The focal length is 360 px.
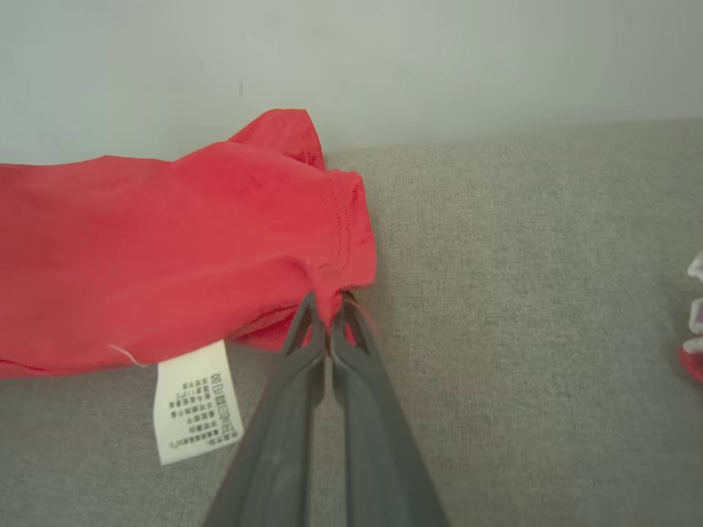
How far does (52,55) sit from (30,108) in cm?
9.8

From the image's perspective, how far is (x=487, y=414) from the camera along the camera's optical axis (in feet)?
0.490

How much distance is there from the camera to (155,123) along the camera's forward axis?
452 mm

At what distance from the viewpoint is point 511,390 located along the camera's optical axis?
154 millimetres

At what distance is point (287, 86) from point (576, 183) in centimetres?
30.9

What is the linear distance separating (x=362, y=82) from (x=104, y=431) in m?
0.383

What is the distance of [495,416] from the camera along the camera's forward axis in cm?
14.8

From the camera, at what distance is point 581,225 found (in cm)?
20.9

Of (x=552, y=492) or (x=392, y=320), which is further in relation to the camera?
(x=392, y=320)

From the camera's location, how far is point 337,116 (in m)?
0.426

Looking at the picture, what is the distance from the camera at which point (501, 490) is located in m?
0.132

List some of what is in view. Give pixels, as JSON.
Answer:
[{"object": "white care label", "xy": [194, 398]}]

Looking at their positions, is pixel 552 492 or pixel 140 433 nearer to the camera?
pixel 552 492

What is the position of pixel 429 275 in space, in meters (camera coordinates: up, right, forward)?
(-0.007, 0.043, 0.199)

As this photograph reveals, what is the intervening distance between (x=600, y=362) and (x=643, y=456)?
39 mm

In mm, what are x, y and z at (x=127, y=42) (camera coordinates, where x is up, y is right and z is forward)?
(233, -236, 380)

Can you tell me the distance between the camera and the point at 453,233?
0.218 meters
